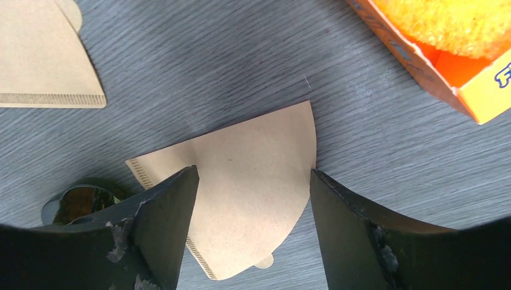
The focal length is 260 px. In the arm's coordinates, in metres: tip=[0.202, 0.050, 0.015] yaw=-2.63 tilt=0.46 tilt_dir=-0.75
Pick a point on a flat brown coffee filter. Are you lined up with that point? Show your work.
Flat brown coffee filter: at (241, 151)
Going straight down, the gripper lands at: (253, 169)
Offset right in the image ≈ -0.007 m
Offset up in the image ≈ 0.012 m
Image right, in the arm's axes = (cos(yaw), sin(yaw)) = (cos(-2.63), sin(-2.63)) = (-0.872, -0.490)
Image up, in the arm's axes = (-sin(yaw), cos(yaw)) = (0.490, -0.872)
Move = offset right · image right + offset up · image up = -0.007 · (-0.872, -0.490) + 0.012 · (0.490, -0.872) = (0.012, -0.007) m
Target = tip + move = (0.202, 0.050) + (0.012, -0.007) = (0.214, 0.043) m
Length of the move = √(0.012² + (-0.007)²) = 0.014 m
Lined up (within 0.02 m)? 0.014 < 0.02, so yes
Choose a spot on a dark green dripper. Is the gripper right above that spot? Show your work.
Dark green dripper: at (78, 202)
Going straight down, the gripper lands at: (253, 169)
Offset right in the image ≈ -0.107 m
Offset up in the image ≈ -0.020 m
Image right, in the arm's axes = (cos(yaw), sin(yaw)) = (cos(-2.63), sin(-2.63)) = (-0.872, -0.490)
Image up, in the arm's axes = (-sin(yaw), cos(yaw)) = (0.490, -0.872)
Move = offset right · image right + offset up · image up = -0.107 · (-0.872, -0.490) + (-0.020) · (0.490, -0.872) = (0.084, 0.070) m
Target = tip + move = (0.202, 0.050) + (0.084, 0.070) = (0.286, 0.120) m
Length of the move = √(0.084² + 0.070²) = 0.109 m
Lined up (within 0.02 m)? 0.109 ≥ 0.02, so no
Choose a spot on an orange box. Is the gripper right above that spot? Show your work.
Orange box: at (446, 54)
Going straight down, the gripper lands at: (253, 169)
Offset right in the image ≈ 0.068 m
Offset up in the image ≈ 0.071 m
Image right, in the arm's axes = (cos(yaw), sin(yaw)) = (cos(-2.63), sin(-2.63)) = (-0.872, -0.490)
Image up, in the arm's axes = (-sin(yaw), cos(yaw)) = (0.490, -0.872)
Move = offset right · image right + offset up · image up = 0.068 · (-0.872, -0.490) + 0.071 · (0.490, -0.872) = (-0.025, -0.095) m
Target = tip + move = (0.202, 0.050) + (-0.025, -0.095) = (0.177, -0.045) m
Length of the move = √((-0.025)² + (-0.095)²) = 0.098 m
Lined up (within 0.02 m)? 0.098 ≥ 0.02, so no
